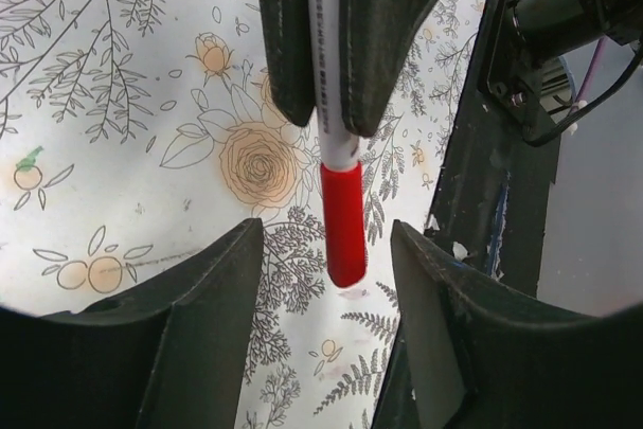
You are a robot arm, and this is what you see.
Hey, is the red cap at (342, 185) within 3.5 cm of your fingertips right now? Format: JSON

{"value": false}

